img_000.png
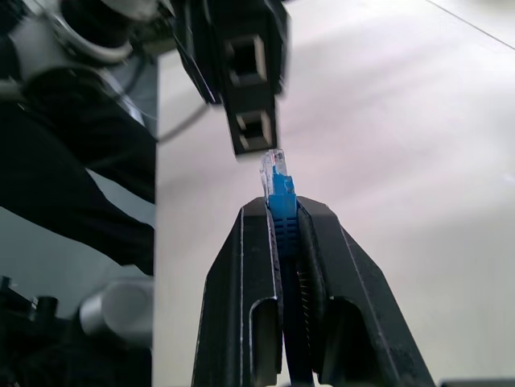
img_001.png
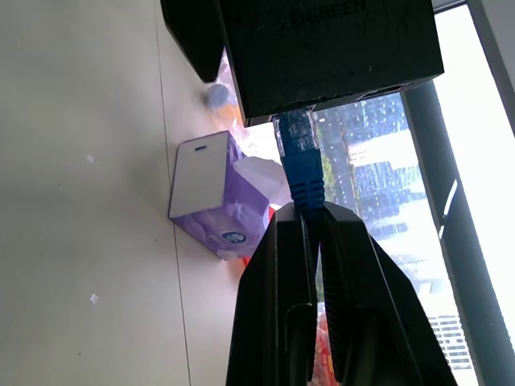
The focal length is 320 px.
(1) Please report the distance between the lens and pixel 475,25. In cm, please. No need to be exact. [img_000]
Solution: 33 cm.
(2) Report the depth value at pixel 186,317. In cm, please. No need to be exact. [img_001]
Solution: 29 cm.
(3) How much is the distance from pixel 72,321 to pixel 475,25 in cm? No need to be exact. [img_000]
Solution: 62 cm.
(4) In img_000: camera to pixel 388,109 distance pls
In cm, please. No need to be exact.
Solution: 30 cm.
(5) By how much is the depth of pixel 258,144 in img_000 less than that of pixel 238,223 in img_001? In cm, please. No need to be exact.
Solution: 18 cm.
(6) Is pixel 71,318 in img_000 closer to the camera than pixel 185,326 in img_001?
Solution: No.
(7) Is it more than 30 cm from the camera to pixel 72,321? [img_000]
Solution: Yes.
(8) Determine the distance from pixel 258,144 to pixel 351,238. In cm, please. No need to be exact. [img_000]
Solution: 7 cm.
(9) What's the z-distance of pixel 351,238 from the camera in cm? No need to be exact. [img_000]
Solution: 7 cm.
